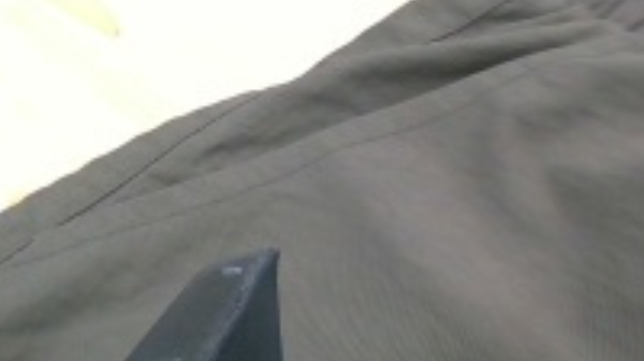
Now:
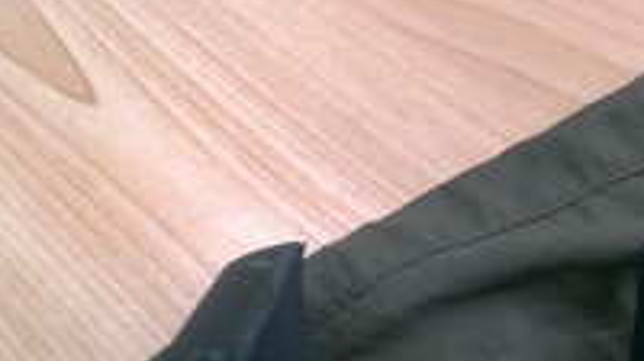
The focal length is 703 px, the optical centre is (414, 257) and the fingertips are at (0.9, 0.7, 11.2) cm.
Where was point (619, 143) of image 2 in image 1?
[424, 22]
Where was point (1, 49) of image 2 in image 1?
[64, 10]
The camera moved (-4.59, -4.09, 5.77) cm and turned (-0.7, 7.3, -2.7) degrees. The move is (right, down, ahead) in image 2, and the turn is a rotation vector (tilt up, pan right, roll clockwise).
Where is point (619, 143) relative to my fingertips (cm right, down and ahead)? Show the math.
In image 1: (424, 22)
Lens distortion: small
Without the rotation = (424, 22) rotated by (0.7, -7.3, 2.7) degrees = (345, 10)
Shift in x = 345 - 619 = -274 px
Pixels from centre = 345 - 414 = -69 px
Depth = (focal length * move right - pixels from centre * move ahead) / shift = (703 * (-4.59) - (-69) * 5.77) / (-274) = (-3226.77 - (-398.13)) / (-274) = -2828.64 / (-274) = 10.3 cm
Right of the camera = (x - centre x) * depth / focal length = (619 - 414) * 10.3 / 703 = 3.0 cm
Down from the camera = (y - centre y) * depth / focal length = (143 - 257) * 10.3 / 703 = -1.7 cm
Offset = (right, down, depth) - fingertips = (3.0, -1.7, 10.3) - (0.9, 0.7, 11.2) = (2.1, -2.4, -0.9) cm
If I closed now, would that point be between the fingertips? no
